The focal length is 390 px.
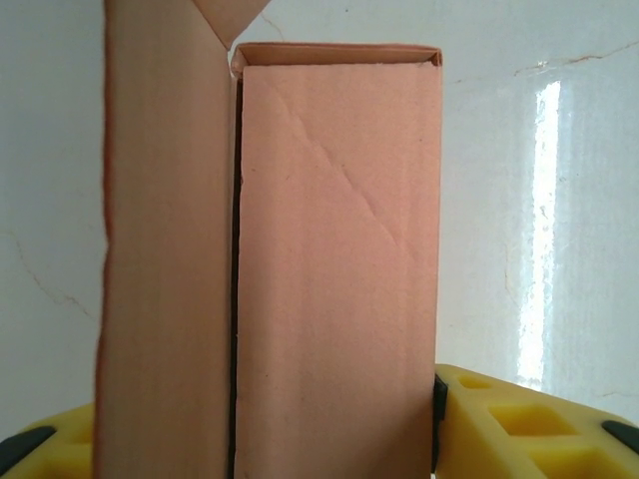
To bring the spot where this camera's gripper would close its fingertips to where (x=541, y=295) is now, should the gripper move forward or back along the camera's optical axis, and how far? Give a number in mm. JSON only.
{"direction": "forward", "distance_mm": 78}

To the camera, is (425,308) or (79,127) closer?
(425,308)

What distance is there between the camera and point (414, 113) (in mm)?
74

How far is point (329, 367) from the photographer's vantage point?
0.245 ft

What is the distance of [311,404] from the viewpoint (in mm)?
75

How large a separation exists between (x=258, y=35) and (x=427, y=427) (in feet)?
0.568

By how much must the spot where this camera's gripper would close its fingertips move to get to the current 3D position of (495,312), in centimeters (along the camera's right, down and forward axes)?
(7.6, -0.2, 8.0)

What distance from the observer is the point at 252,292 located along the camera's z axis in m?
0.075

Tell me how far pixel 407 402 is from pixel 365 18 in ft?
0.538

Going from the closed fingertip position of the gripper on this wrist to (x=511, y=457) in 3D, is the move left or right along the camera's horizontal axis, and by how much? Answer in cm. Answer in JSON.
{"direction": "right", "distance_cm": 2.5}

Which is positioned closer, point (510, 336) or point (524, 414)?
point (524, 414)

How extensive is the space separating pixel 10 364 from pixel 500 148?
0.255 metres

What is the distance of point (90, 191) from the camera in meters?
0.187

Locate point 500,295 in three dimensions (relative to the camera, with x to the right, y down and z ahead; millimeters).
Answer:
(80, 25, 173)

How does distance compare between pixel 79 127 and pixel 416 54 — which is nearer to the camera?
pixel 416 54

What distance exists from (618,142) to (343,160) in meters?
0.158

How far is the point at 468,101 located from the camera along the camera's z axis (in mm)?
172

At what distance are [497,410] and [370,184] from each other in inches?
1.85

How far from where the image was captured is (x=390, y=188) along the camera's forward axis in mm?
74

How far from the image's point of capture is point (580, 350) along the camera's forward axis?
0.171 meters

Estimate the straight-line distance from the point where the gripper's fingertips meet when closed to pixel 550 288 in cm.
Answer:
12.7

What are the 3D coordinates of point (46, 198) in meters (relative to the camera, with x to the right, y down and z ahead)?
(-0.133, -0.020, 0.189)

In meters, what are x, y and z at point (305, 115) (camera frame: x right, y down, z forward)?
(-0.003, -0.023, 0.074)

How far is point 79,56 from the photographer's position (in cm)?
18.6
